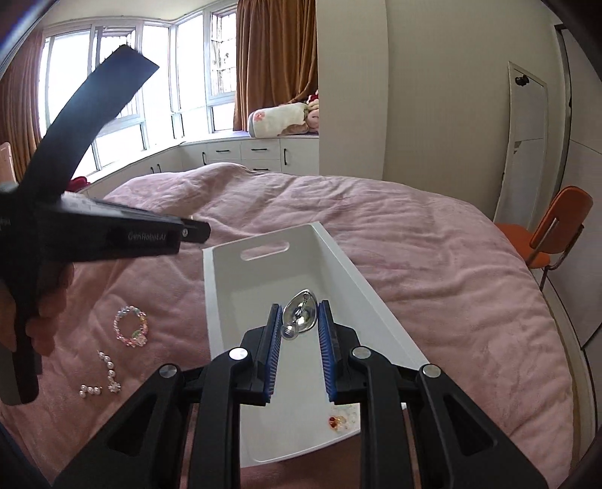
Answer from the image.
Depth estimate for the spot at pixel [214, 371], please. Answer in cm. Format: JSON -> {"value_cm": 6.6}
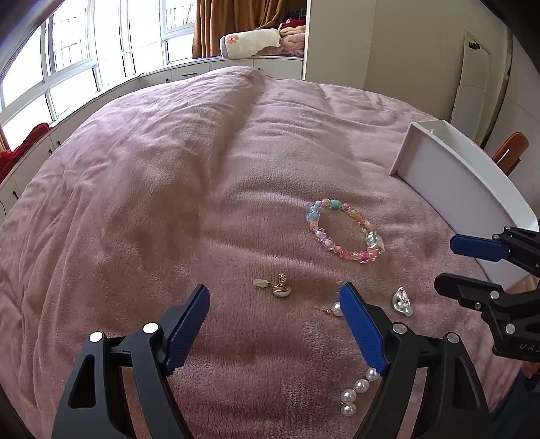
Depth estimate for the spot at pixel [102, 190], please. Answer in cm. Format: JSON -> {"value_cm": 19.0}
